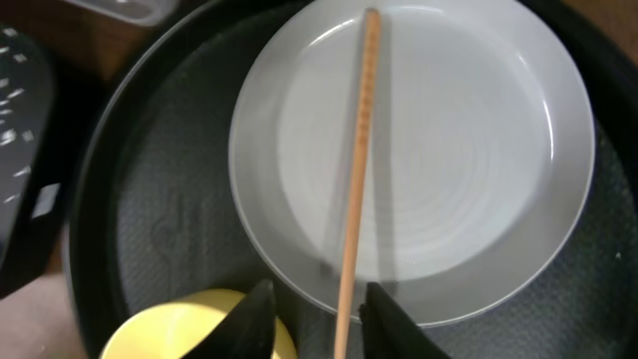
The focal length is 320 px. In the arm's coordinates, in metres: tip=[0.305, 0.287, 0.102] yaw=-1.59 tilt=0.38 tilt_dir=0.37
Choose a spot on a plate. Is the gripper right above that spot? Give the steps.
Plate: at (479, 170)
Where the gripper would land: (342, 222)
Offset right in the image ≈ 0.078 m
Offset up in the image ≈ 0.034 m
Image right, in the arm's axes = (cos(yaw), sin(yaw)) = (cos(-1.59), sin(-1.59)) = (-0.019, -1.000)
Image up, in the arm's axes = (-sin(yaw), cos(yaw)) = (1.000, -0.019)
Move = offset right * image right + offset up * image up = 0.078 * (-0.019, -1.000) + 0.034 * (1.000, -0.019) = (0.033, -0.079) m
Target = tip + move = (0.305, 0.287) + (0.033, -0.079) = (0.338, 0.208) m
Distance to move = sqrt(0.033^2 + (-0.079)^2) = 0.086 m
Lined up (within 0.02 m)? 0.086 >= 0.02, so no
